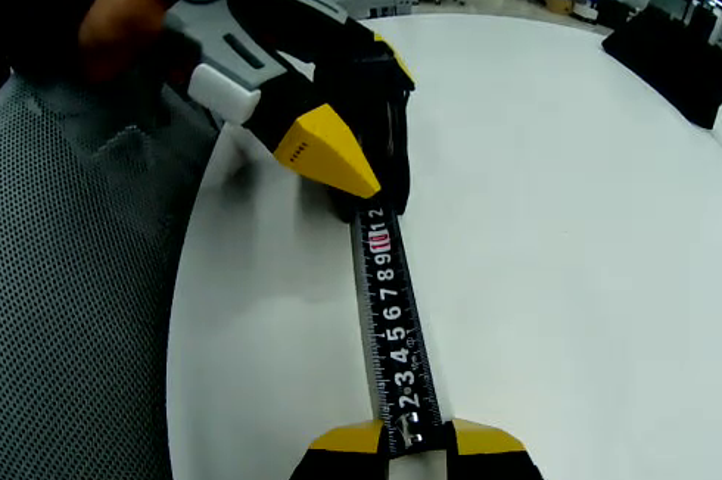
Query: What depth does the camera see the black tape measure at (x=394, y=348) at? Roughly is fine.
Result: 13cm.
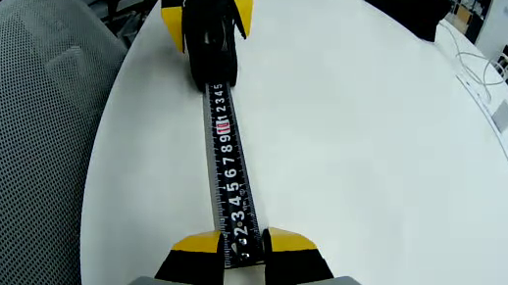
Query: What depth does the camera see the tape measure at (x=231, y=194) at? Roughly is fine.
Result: 13cm.
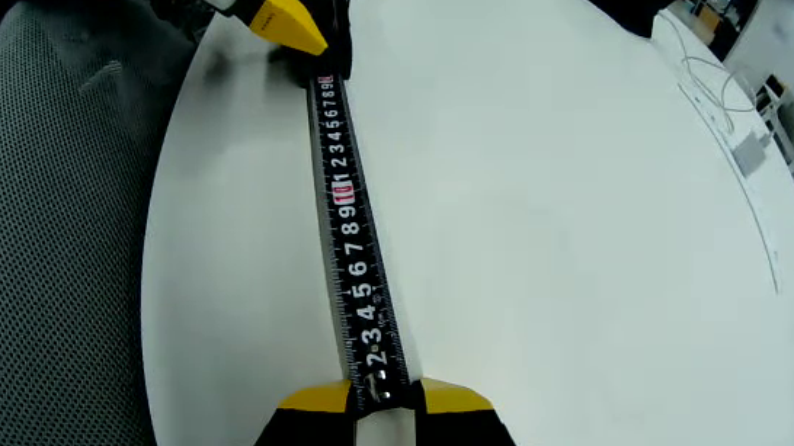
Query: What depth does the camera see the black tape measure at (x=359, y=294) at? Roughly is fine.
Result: 13cm.
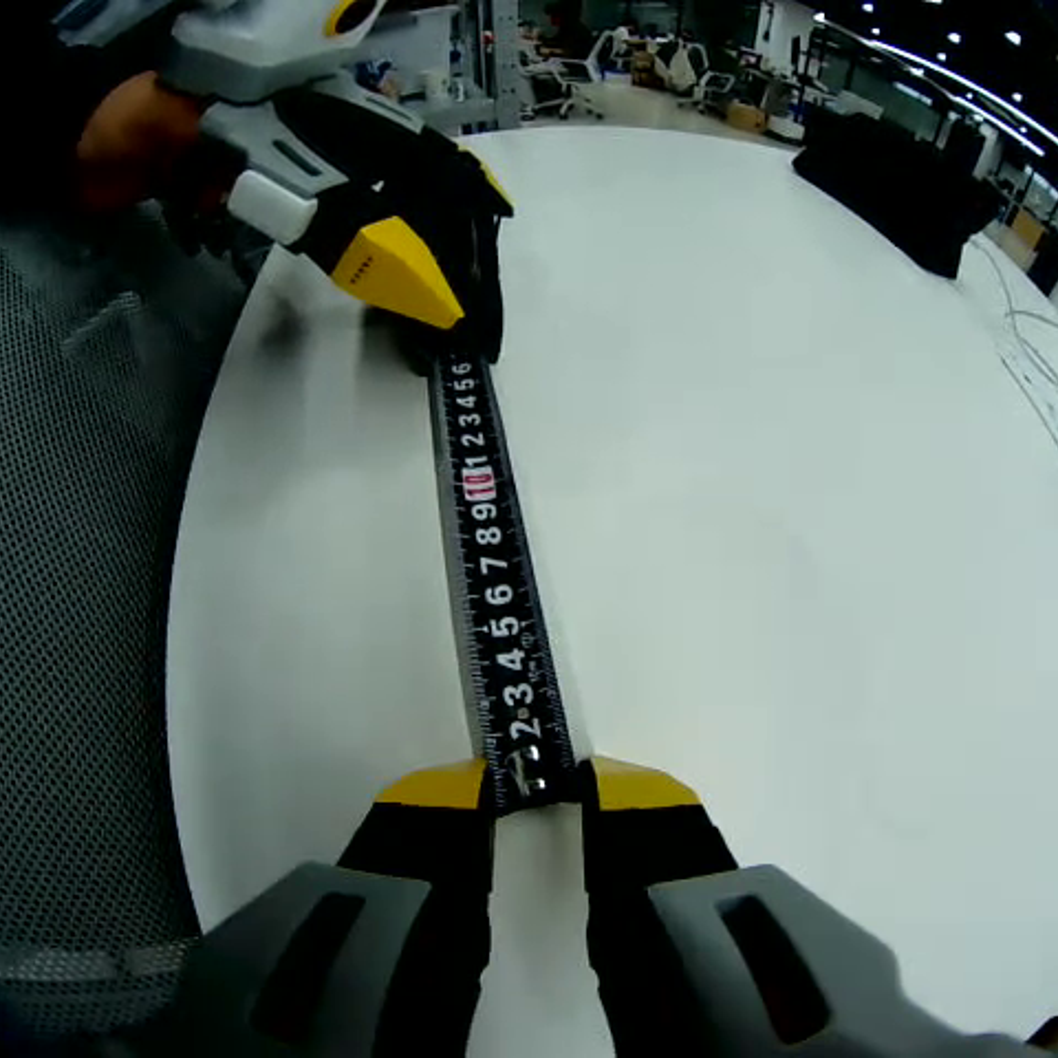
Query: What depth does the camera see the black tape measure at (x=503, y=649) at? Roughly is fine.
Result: 13cm.
